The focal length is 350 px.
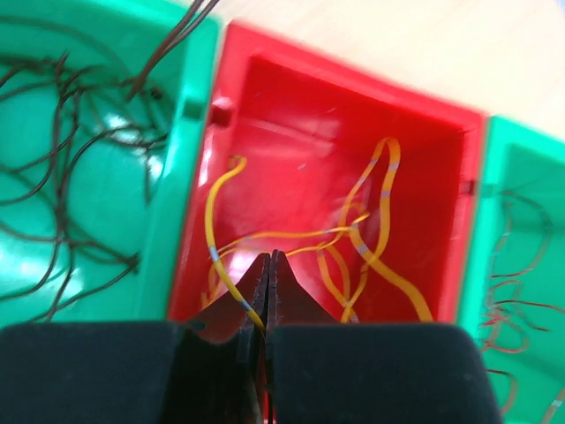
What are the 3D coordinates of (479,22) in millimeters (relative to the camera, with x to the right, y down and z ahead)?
(145, -142, 255)

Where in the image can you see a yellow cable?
[224,274]

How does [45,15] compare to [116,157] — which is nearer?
[45,15]

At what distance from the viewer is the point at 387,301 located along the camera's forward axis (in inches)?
6.93

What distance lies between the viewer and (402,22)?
23.4cm

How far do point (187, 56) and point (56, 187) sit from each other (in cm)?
10.3

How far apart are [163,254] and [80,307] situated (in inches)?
3.69

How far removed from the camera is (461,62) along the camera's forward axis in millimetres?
251

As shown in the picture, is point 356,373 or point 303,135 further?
point 303,135

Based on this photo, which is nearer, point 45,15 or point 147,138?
point 45,15

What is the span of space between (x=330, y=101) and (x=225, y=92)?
0.05m

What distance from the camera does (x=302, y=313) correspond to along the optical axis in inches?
3.23

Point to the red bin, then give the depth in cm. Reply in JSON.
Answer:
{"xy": [353, 83], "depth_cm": 13.7}

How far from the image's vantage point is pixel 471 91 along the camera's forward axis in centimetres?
25.4

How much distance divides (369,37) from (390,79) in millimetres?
30

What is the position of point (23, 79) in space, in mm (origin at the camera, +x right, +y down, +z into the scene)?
(-121, -63, 160)

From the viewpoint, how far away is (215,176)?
0.12m

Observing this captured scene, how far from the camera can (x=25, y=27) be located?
124mm

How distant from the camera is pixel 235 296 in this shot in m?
0.10
